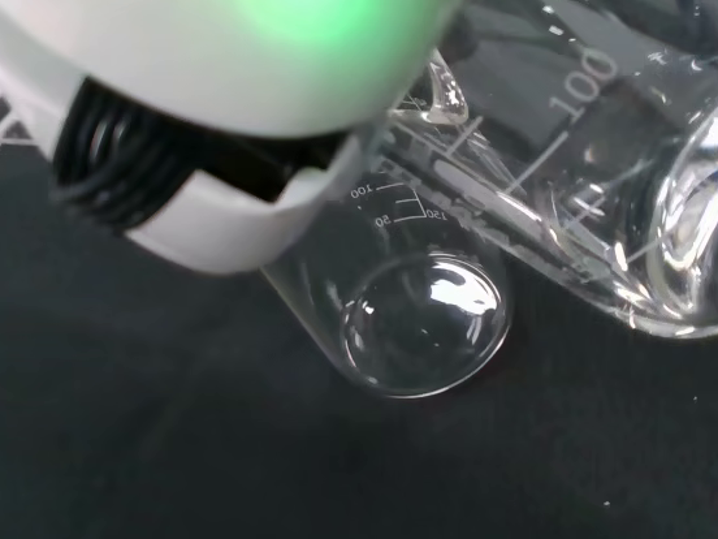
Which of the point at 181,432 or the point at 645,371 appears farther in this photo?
the point at 181,432

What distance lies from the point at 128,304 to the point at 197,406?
0.070 metres

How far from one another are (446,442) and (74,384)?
153 millimetres

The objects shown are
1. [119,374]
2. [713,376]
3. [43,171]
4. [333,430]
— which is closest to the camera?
[713,376]

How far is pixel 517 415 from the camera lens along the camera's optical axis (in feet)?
0.735

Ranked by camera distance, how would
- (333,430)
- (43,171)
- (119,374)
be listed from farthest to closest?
(43,171), (119,374), (333,430)

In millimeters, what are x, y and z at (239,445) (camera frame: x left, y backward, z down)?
(38, -254, 56)

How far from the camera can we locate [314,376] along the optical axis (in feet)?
0.852

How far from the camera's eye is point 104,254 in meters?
0.347

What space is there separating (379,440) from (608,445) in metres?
0.064

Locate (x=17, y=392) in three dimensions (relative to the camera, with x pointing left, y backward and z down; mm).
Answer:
(133, -311, 48)

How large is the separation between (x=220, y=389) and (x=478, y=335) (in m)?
0.091

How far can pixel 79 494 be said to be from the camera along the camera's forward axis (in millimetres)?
267

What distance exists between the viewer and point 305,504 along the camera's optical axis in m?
0.232

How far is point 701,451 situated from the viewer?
200 millimetres

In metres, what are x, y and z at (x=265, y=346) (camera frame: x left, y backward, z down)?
(0.032, -0.276, 0.027)

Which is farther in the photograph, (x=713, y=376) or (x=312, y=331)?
(x=312, y=331)

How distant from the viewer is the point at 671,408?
0.209 m

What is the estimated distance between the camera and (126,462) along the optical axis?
0.880 ft

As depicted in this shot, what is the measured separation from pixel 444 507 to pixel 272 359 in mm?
83

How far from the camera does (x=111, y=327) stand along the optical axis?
315 mm

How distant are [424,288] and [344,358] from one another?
0.035 meters

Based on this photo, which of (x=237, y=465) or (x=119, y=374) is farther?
(x=119, y=374)
